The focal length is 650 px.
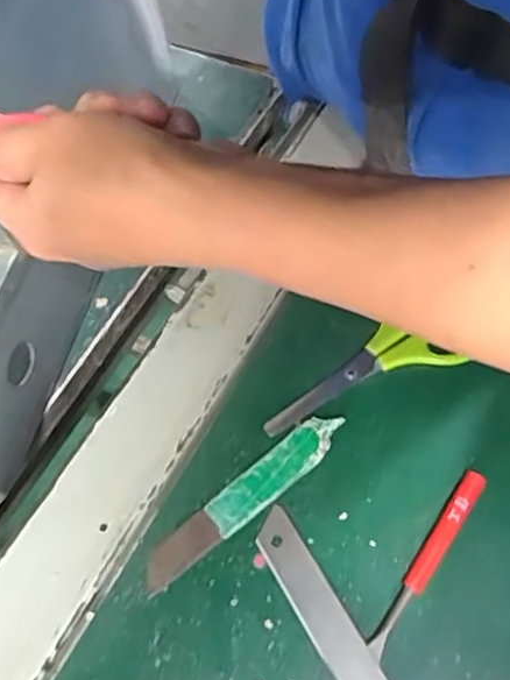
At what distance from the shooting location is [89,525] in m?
0.321

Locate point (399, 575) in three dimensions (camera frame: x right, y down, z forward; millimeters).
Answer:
(66, 104, 301)

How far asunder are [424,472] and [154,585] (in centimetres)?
13.5

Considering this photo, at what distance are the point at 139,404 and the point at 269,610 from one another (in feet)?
0.379

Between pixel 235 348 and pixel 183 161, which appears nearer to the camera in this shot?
pixel 183 161

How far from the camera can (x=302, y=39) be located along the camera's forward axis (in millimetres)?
378

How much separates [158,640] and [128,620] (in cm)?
1.6

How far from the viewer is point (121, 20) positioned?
0.370 m

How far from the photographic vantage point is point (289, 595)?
30.3 cm

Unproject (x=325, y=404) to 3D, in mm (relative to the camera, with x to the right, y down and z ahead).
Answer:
(37, 32, 339)

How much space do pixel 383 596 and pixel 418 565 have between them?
2.0cm

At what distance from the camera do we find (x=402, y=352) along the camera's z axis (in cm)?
34.4

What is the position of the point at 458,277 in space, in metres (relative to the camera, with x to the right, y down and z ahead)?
(0.050, -0.015, 0.153)

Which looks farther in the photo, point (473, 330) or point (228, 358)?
point (228, 358)

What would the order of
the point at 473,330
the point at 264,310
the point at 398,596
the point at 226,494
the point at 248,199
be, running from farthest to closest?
1. the point at 264,310
2. the point at 226,494
3. the point at 398,596
4. the point at 248,199
5. the point at 473,330

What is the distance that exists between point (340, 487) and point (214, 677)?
0.309ft

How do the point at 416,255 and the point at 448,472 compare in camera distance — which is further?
the point at 448,472

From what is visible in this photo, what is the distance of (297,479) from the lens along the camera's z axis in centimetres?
32.4

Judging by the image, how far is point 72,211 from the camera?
198mm

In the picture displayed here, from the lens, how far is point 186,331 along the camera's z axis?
360mm

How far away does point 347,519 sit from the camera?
1.034ft

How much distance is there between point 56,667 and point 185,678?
0.056 metres

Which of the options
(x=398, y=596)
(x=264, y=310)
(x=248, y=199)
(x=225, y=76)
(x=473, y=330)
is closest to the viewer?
(x=473, y=330)
